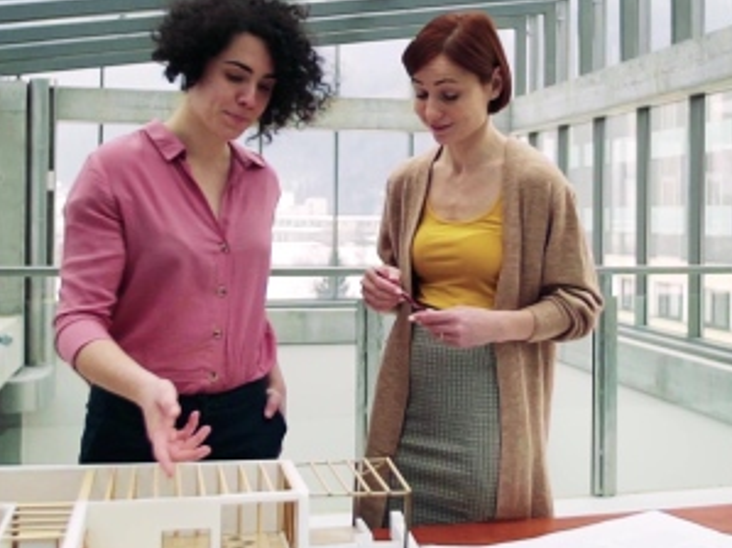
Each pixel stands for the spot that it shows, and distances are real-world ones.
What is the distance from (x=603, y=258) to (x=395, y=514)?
33.1 feet

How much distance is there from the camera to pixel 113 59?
1135 centimetres

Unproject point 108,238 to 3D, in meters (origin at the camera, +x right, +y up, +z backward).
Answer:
(-0.40, 0.06, -1.56)

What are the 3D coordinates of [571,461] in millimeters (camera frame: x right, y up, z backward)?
(833, -756, -4018)

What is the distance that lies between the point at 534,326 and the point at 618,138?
30.5 ft

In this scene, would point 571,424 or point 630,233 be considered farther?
point 630,233

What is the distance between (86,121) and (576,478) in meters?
8.82

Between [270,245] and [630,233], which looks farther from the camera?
[630,233]

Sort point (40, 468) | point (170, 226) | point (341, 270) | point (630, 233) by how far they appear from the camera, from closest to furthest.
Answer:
point (40, 468) < point (170, 226) < point (341, 270) < point (630, 233)

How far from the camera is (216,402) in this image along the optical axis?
167cm

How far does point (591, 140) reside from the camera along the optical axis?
1123cm

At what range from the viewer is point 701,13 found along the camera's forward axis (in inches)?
357

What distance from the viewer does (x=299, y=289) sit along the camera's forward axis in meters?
3.98

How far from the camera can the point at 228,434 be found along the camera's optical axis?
5.55 ft

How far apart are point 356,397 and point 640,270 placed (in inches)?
50.7

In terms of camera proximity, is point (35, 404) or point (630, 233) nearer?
point (35, 404)

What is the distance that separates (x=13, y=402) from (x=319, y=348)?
1331mm

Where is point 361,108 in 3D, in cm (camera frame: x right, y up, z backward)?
(-6, 206, -1228)

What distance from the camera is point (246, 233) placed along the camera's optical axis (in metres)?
1.68

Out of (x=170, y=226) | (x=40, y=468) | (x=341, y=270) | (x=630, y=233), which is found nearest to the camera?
(x=40, y=468)

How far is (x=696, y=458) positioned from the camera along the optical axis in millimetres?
4343

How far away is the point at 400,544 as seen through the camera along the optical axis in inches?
51.3

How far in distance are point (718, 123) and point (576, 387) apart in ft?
17.9
